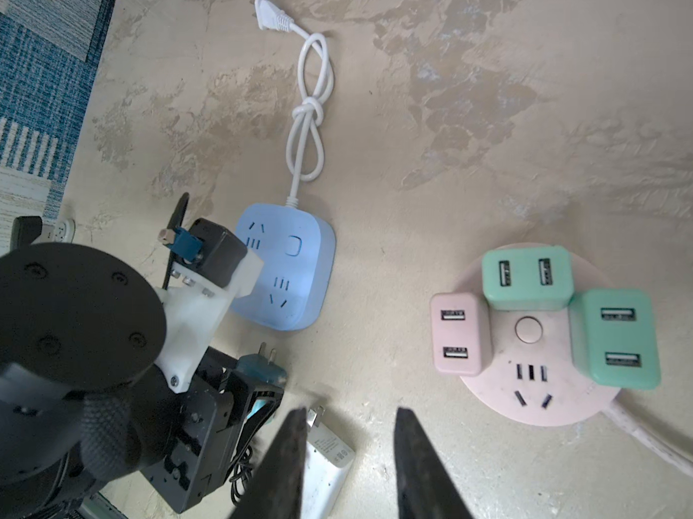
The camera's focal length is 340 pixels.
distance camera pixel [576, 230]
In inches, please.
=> 8.8 in.
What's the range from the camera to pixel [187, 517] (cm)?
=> 34.2 cm.
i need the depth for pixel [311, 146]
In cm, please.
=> 33.3 cm.
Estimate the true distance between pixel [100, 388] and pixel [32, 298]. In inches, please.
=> 1.5 in.
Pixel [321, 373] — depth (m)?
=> 0.297 m.
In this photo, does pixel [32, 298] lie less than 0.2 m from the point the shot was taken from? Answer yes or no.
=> Yes.
